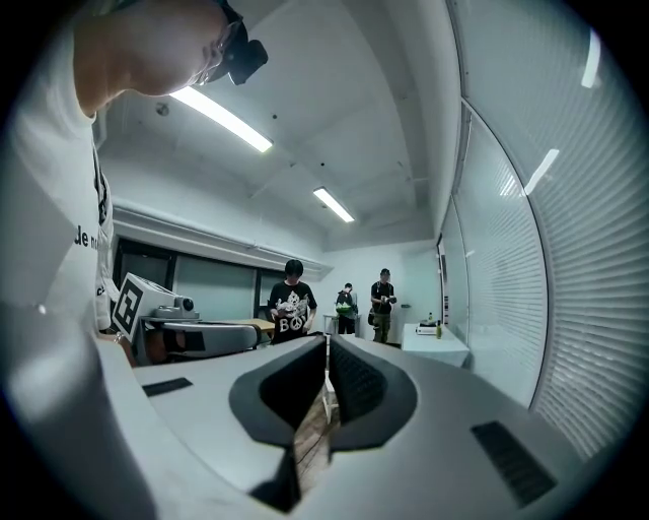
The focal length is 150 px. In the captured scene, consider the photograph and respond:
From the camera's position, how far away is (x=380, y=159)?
7.044 ft

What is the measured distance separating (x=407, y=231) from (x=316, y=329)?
3542 millimetres

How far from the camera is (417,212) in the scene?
10.807 ft

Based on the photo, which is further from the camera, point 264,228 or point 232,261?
point 264,228

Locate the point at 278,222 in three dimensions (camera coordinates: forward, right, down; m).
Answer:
(3.226, -1.161, -0.842)

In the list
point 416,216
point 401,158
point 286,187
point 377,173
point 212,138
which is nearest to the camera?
point 212,138

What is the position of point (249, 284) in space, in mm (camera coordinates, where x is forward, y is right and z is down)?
(2935, -1678, 495)

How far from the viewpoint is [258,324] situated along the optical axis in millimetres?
2237

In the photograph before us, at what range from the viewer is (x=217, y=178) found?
2091 mm

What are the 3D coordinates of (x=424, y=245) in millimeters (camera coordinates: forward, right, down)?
(3081, 2074, -350)

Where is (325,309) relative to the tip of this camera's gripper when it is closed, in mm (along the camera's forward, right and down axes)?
(4063, -157, 1299)

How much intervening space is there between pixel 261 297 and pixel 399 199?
3.761 metres

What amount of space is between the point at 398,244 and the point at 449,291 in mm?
1763

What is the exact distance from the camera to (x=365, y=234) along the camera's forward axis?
3.945 meters

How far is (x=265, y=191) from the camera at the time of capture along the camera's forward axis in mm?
2832

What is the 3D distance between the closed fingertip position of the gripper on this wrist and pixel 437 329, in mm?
1808

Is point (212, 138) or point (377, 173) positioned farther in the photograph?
point (377, 173)

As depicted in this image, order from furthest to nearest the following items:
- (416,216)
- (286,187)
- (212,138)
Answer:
(416,216) > (286,187) > (212,138)

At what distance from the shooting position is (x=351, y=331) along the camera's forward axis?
3.110 m

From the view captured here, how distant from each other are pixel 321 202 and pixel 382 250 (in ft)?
5.999

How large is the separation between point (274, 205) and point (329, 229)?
6.324 ft

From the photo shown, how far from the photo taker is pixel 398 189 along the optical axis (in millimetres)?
2828

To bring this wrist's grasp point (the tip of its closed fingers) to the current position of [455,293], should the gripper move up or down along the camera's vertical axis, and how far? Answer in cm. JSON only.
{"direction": "down", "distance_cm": 34.0}

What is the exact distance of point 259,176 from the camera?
2384mm

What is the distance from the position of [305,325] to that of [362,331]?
2.456 meters

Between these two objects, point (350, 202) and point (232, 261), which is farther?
point (350, 202)

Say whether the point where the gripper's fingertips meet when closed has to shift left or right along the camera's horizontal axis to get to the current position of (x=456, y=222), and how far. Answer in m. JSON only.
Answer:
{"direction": "right", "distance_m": 1.327}
